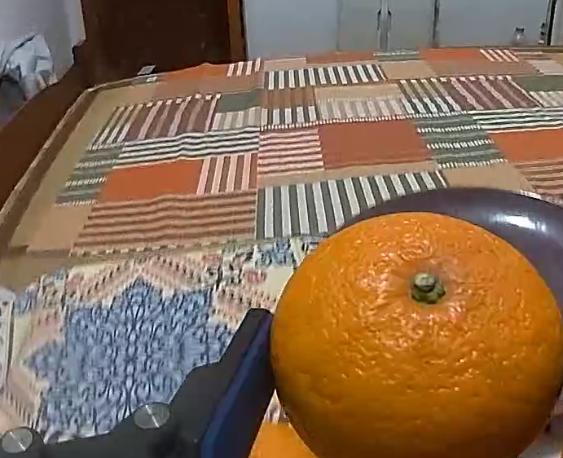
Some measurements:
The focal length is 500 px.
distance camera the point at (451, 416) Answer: about 81 mm
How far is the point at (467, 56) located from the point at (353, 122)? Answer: about 531 mm
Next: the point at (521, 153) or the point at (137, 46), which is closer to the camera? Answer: the point at (521, 153)
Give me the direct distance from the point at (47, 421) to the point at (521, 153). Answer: about 802 mm
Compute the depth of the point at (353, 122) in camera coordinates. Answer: about 942 mm
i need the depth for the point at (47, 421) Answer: about 238 mm
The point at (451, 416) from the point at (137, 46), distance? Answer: about 2870 mm
